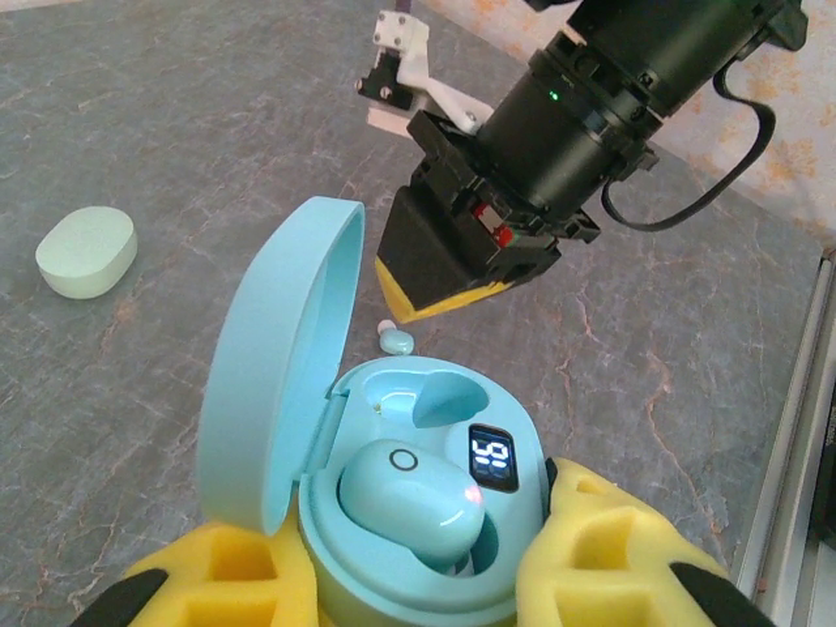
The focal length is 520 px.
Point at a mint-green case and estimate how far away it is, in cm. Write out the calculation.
Pixel: (86, 252)
Endpoints: (51, 286), (128, 215)
Span in the image = sqrt((128 - 51)^2 + (286 - 215)^2) = 105 px
Physical span ≈ 5.9 cm
Distance = focal length * physical span / span in the image = 520 * 5.9 / 105 = 29.2 cm
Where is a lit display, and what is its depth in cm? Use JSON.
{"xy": [493, 457], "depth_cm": 8.7}
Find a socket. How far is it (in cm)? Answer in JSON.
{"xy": [438, 396], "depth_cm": 10.9}
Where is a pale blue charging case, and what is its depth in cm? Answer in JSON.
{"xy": [281, 379], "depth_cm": 5.9}
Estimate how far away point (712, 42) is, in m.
0.175
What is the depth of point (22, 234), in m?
0.315
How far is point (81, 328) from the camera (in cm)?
28.6
